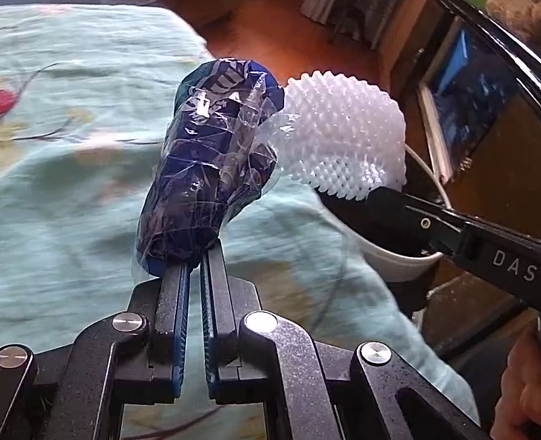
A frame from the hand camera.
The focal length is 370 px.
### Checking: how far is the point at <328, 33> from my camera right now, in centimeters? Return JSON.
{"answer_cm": 216.7}

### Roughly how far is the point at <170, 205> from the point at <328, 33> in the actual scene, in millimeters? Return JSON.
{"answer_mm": 2403}

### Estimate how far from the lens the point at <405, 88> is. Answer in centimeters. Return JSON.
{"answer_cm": 124.8}

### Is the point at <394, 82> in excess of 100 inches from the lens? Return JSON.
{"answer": false}

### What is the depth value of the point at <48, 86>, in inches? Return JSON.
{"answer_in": 8.7}

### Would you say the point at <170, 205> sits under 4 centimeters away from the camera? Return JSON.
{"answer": false}

